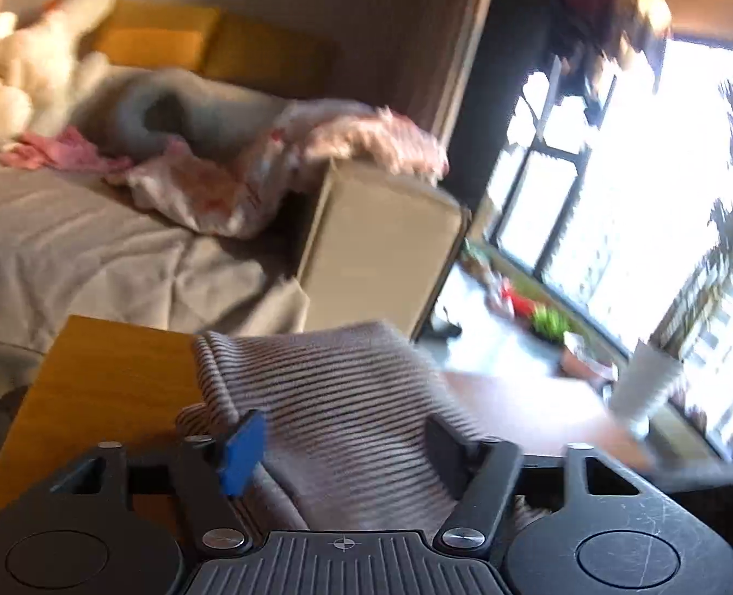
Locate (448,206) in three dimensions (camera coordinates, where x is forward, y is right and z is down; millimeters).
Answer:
(638, 132, -147)

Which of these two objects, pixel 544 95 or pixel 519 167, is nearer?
pixel 544 95

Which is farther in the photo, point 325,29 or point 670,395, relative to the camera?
point 670,395

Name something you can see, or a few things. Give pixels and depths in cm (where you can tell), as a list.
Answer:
- couch (42,246): 48.5 cm
- ribbed garment (341,398): 17.1 cm
- plush toy (15,72)

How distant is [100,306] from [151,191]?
0.770 feet

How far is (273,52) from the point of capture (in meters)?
1.097

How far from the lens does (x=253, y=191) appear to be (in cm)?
63.0

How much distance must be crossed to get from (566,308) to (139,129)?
2.595 meters

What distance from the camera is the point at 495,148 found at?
1180 mm

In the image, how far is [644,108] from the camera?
204.5cm

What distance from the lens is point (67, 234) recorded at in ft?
1.719

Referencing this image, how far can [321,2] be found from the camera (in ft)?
3.686

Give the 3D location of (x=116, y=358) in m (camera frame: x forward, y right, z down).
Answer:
(0.241, -0.172, 0.040)

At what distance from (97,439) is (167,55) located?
48.42 inches

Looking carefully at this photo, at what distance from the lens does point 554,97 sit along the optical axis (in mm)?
2593

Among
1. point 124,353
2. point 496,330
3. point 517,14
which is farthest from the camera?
point 496,330

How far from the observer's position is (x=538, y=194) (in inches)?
120.70

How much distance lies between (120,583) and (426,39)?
1197 mm
